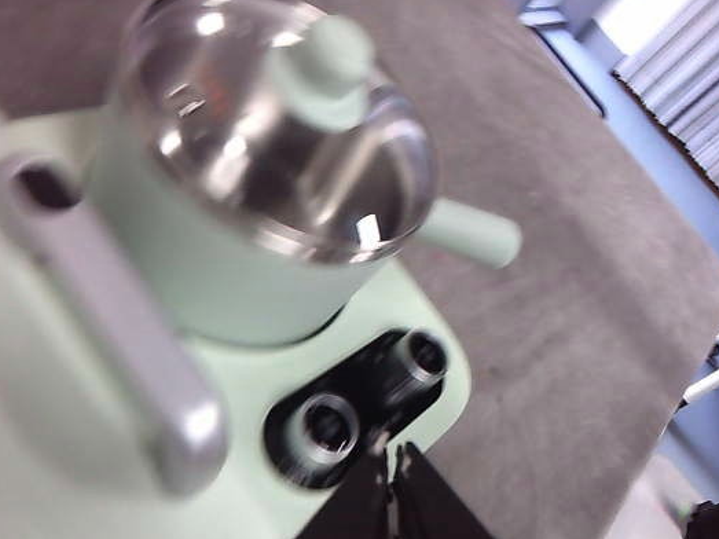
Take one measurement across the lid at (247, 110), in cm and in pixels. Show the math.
Actual size ~ 15.3 cm
Edges: (120, 64), (435, 180)
Apparent size = sqrt((435 - 120)**2 + (180 - 64)**2) = 336 px
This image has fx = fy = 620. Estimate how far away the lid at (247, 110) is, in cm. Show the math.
Depth = focal length * actual size / apparent size = 620 * 15.3 / 336 = 28.2 cm
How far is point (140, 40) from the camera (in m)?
0.269
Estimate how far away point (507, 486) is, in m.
0.445
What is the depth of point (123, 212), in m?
0.278
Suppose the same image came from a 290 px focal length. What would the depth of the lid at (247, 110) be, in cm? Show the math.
Depth = focal length * actual size / apparent size = 290 * 15.3 / 336 = 13.2 cm
